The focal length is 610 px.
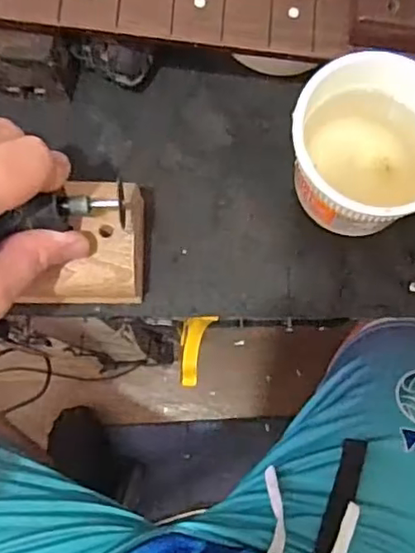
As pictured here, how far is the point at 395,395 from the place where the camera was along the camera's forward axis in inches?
22.15

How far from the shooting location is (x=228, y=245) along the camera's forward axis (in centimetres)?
39.6

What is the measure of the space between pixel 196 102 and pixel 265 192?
78 millimetres

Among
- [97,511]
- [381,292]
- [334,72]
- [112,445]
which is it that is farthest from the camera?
[112,445]

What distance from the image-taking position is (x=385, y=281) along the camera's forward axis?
0.394 m

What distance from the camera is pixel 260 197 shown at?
0.401 metres

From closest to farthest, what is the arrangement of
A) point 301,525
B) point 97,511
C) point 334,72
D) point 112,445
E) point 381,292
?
point 334,72 → point 381,292 → point 301,525 → point 97,511 → point 112,445

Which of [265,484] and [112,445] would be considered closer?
[265,484]

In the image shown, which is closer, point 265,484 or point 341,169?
point 341,169

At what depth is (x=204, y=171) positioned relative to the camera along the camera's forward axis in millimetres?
409

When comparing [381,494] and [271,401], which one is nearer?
[381,494]

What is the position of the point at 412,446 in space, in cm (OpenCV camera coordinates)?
(18.7, 15.6, 53.3)

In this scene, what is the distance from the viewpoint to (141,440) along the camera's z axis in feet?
3.580

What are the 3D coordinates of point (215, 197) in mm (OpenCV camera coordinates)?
(6, -51, 404)

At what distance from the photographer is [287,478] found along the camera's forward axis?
21.73 inches

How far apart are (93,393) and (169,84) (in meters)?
0.782

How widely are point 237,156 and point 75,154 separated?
0.343 ft

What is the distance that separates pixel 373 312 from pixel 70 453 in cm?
81.8

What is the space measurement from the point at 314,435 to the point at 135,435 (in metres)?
0.584

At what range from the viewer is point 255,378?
3.633 ft

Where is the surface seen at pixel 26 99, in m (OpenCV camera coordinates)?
(-0.116, -0.114, 0.418)

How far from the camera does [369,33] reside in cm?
33.8

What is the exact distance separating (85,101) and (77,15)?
71 millimetres
